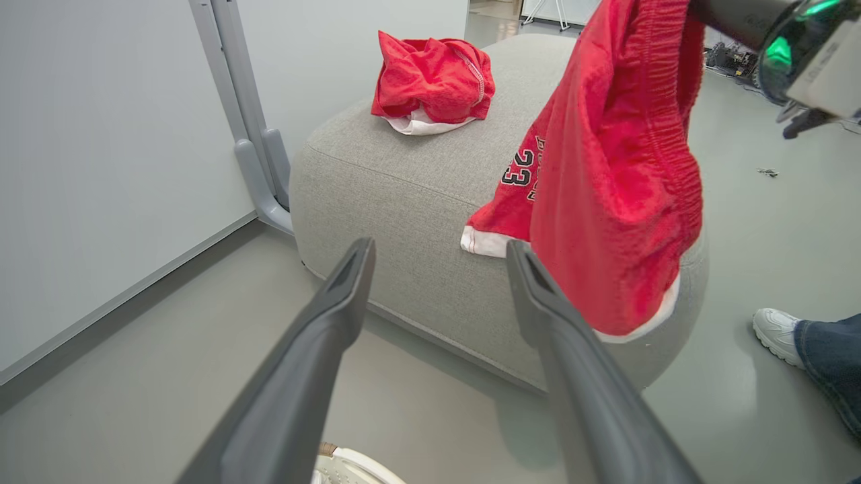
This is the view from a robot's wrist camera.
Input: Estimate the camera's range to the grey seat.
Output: 397 mm.
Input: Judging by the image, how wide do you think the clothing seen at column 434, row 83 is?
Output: 122 mm.
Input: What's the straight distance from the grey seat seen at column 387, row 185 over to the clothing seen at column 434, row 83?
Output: 140 mm.
